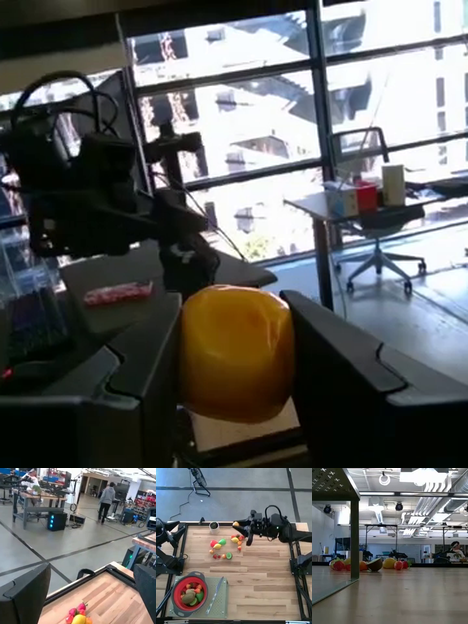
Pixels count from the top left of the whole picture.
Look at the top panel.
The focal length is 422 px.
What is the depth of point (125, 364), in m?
0.066
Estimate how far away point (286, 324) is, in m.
0.090
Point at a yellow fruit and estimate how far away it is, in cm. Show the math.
Position in the image: (238, 351)
Edge pixels: (235, 421), (239, 286)
Apparent size = sqrt((239 - 235)^2 + (421 - 286)^2) = 135 px
Real size ≈ 2.8 cm
Distance = focal length * real size / apparent size = 422 * 2.8 / 135 = 8.8 cm
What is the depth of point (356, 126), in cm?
370.4
